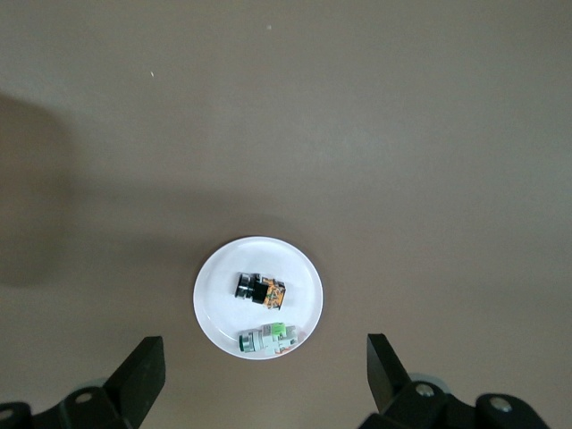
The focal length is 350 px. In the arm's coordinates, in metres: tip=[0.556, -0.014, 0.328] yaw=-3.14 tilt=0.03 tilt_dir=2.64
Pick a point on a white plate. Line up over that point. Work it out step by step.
White plate: at (223, 315)
Where the gripper would land: (271, 227)
Gap right in the image ≈ -0.071 m
Gap up in the image ≈ -0.129 m
Image right, in the arm's axes = (cos(yaw), sin(yaw)) = (cos(-3.14), sin(-3.14)) = (-1.000, -0.002)
Image up, in the arm's axes = (-sin(yaw), cos(yaw)) = (0.002, -1.000)
Move = gap right · image right + gap up · image up = -0.071 · (-1.000, -0.002) + (-0.129) · (0.002, -1.000) = (0.071, 0.129) m
New position = tip + move = (0.556, -0.014) + (0.071, 0.129) = (0.627, 0.115) m
Distance to move = √(0.071² + 0.129²) = 0.147 m
Lined up before moving (within 0.02 m)? 0.147 ≥ 0.02, so no
